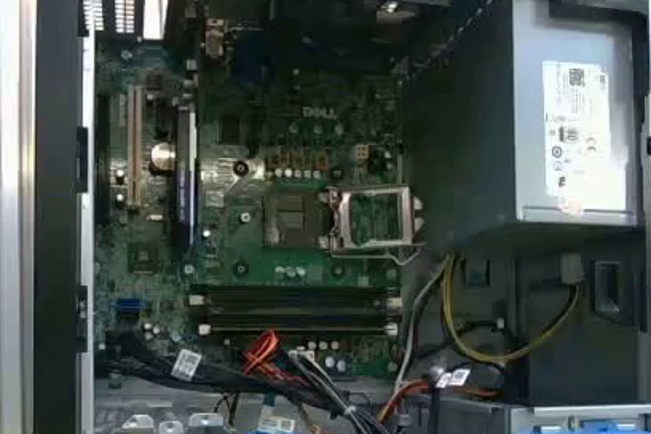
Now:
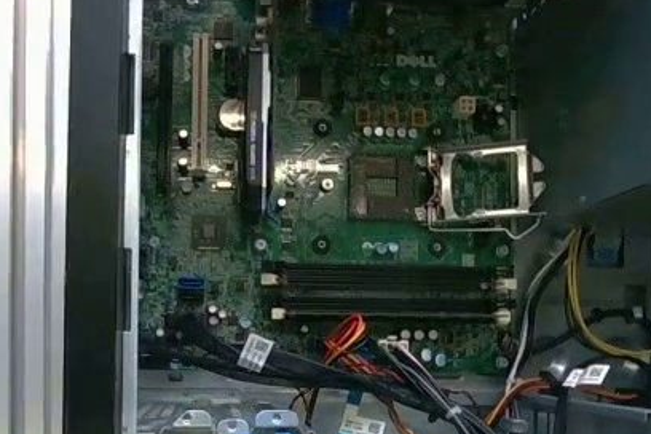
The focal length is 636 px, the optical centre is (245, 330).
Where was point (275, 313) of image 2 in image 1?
[202, 329]
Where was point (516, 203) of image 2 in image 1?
[401, 234]
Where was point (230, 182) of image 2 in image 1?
[162, 215]
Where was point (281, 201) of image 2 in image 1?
[206, 232]
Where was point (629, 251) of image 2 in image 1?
[493, 273]
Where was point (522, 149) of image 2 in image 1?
[405, 190]
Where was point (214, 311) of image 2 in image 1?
[149, 328]
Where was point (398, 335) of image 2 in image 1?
[305, 346]
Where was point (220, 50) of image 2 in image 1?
[152, 100]
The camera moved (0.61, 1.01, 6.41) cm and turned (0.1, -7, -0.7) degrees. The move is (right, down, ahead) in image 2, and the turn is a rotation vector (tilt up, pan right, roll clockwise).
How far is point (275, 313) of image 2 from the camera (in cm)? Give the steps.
Same point in image 1: (202, 329)
Lens distortion: small
With the camera's turn undone = (202, 329) rotated by (-0.1, 7, 0.7) degrees = (280, 330)
Disparity in y = 330 - 313 = 17 px
Pixels from centre = 330 - 330 = 0 px
Depth = (focal length * move down - pixels from centre * move ahead) / disparity = (636 * 1.01 - 0 * 6.41) / 17 = (642.36 - 0) / 17 = 642.36 / 17 = 37.8 cm
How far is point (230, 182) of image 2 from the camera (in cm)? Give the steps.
Same point in image 1: (162, 215)
Lens distortion: small
With the camera's turn undone = (162, 215) rotated by (-0.1, 7, 0.7) degrees = (242, 217)
Disparity in y = 217 - 182 = 35 px
Pixels from centre = 217 - 330 = -113 px
Depth = (focal length * move down - pixels from centre * move ahead) / disparity = (636 * 1.01 - (-113) * 6.41) / 35 = (642.36 - (-724.33)) / 35 = 1366.69 / 35 = 39.0 cm
